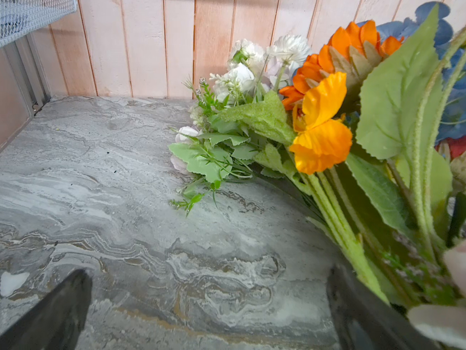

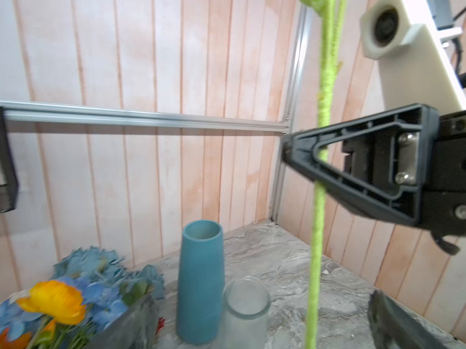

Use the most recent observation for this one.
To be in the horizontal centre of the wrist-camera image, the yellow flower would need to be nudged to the right.
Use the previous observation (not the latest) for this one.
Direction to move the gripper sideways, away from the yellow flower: left.
